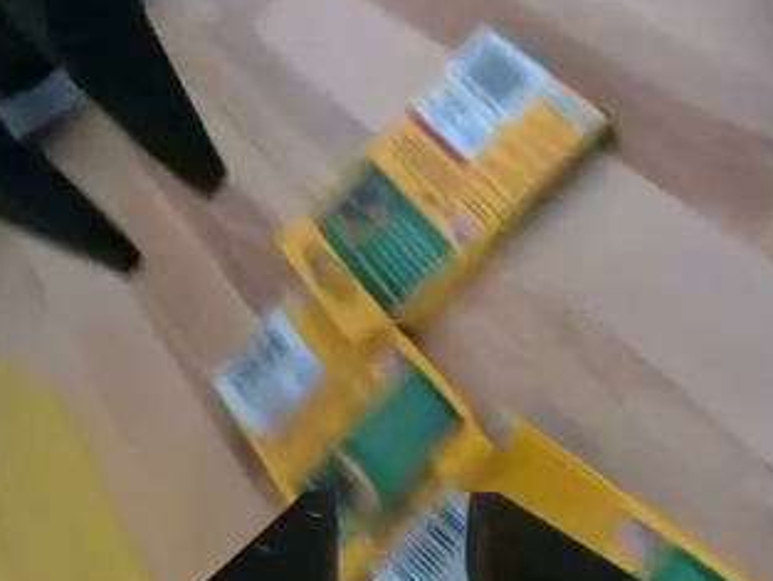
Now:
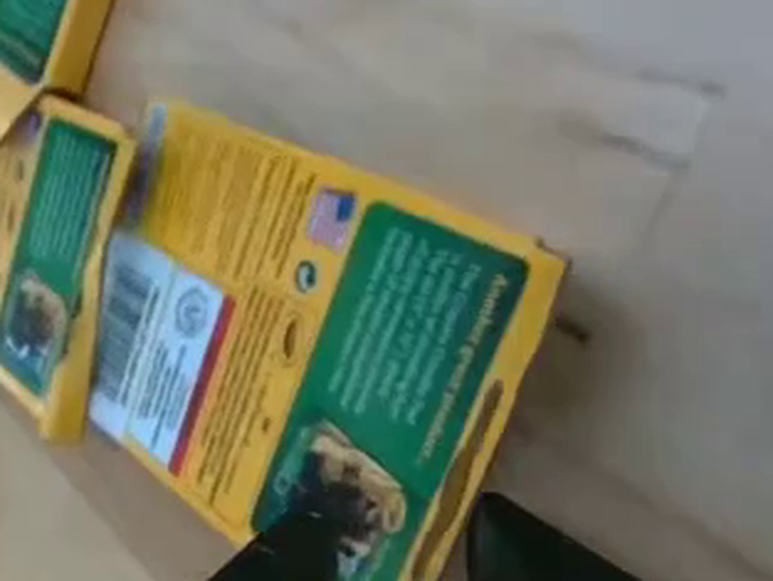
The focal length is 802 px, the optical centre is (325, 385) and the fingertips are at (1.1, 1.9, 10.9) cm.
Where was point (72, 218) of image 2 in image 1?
[407, 443]
